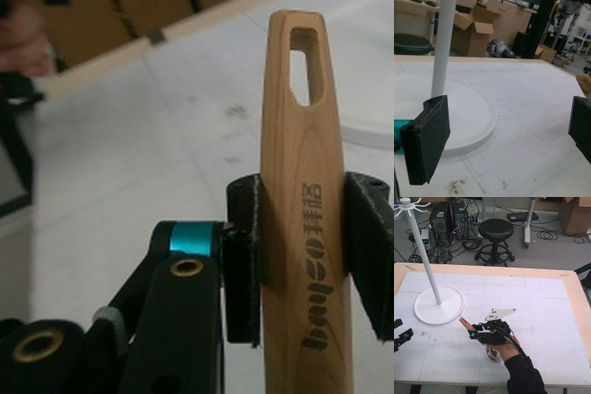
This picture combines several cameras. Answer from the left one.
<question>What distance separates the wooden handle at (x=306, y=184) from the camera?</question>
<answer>3.5 inches</answer>
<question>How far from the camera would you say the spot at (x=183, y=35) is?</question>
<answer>18.6 inches</answer>
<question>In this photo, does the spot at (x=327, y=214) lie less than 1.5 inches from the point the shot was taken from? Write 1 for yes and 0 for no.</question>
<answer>0</answer>
